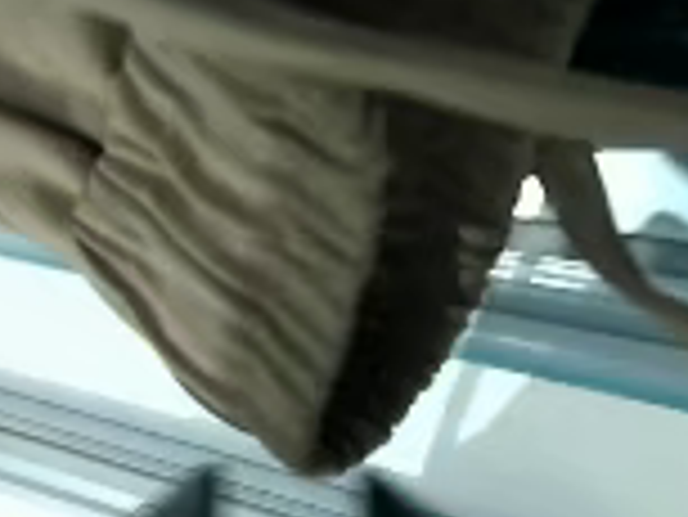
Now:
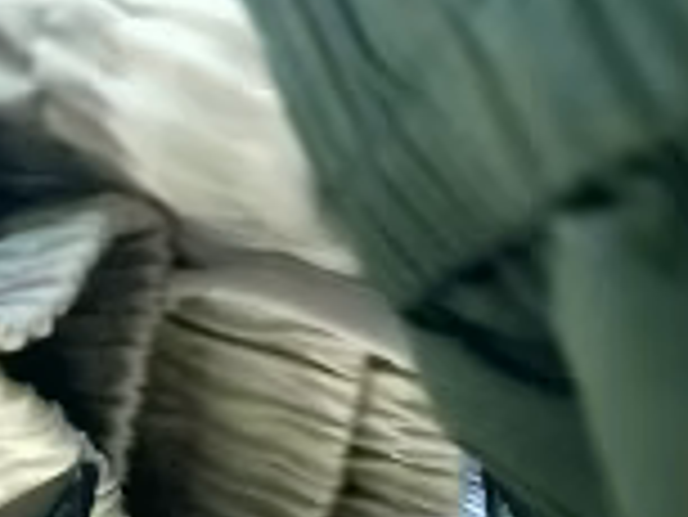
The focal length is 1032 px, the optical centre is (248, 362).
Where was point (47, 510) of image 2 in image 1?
on the gripper
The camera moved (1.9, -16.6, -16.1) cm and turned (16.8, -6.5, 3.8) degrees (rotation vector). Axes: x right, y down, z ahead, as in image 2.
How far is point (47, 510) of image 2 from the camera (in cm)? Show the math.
In image 1: it moves with the camera, so can't triangulate
Estimated depth ≈ 14.7 cm
